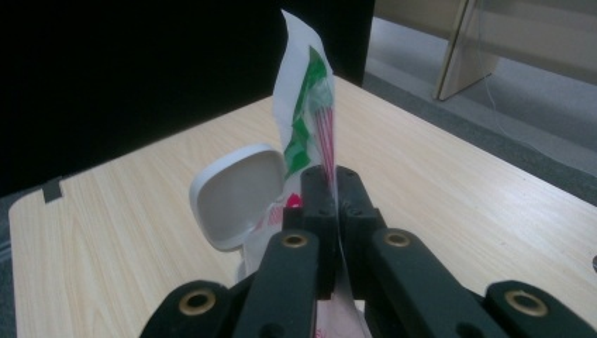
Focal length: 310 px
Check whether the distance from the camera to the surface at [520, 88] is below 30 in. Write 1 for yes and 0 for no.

0

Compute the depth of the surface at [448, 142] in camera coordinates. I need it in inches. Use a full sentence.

Relative to the camera, the surface at [448, 142] sits at a depth of 18.9 in.

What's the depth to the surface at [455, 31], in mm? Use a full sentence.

From the viewpoint of this photo, the surface at [455, 31] is 1454 mm away.

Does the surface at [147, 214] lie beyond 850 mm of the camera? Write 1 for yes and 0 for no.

0

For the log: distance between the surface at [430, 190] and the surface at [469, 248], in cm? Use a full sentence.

distance from the surface at [430, 190] to the surface at [469, 248] is roughly 9.0 cm

